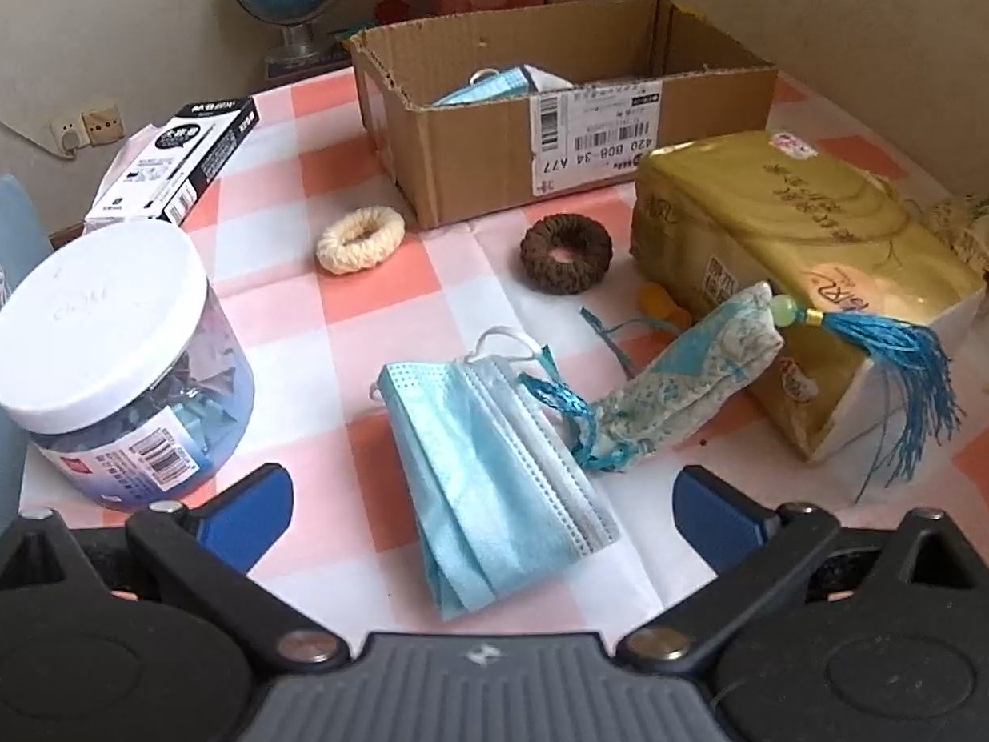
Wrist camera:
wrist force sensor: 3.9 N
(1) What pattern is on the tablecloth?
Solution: Checkered
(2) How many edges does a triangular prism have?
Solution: Nine edges
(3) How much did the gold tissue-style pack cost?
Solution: Can't tell from a photo.
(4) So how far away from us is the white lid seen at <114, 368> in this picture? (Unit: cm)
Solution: 15.8 centimeters
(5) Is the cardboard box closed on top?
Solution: No, it's open.
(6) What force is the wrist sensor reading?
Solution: 3.9 N
